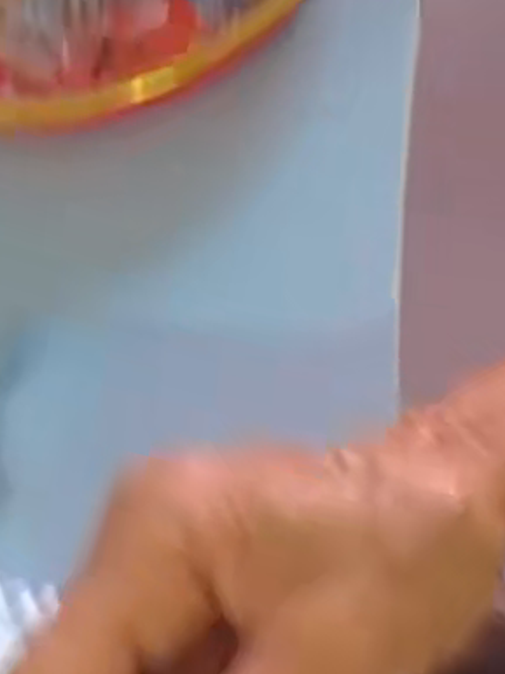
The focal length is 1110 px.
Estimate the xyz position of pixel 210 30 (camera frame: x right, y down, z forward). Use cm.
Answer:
(-1.6, -11.4, 40.5)

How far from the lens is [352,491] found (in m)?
0.232

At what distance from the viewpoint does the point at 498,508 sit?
0.237 metres

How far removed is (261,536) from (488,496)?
0.050 metres

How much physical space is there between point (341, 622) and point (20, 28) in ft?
0.946

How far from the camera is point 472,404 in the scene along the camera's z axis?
0.255 meters

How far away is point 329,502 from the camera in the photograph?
229 millimetres

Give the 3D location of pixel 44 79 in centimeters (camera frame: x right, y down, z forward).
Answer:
(-7.8, -9.7, 40.9)

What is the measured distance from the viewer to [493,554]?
234 millimetres

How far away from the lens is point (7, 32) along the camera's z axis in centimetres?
42.2

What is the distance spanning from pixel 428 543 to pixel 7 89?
26.2 centimetres

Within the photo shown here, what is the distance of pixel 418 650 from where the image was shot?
227 millimetres

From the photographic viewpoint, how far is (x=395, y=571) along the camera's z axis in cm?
22.3

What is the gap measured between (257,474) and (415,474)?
3.3 cm

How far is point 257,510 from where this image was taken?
8.96 inches

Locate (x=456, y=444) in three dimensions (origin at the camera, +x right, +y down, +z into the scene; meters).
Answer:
(0.045, 0.023, 0.246)
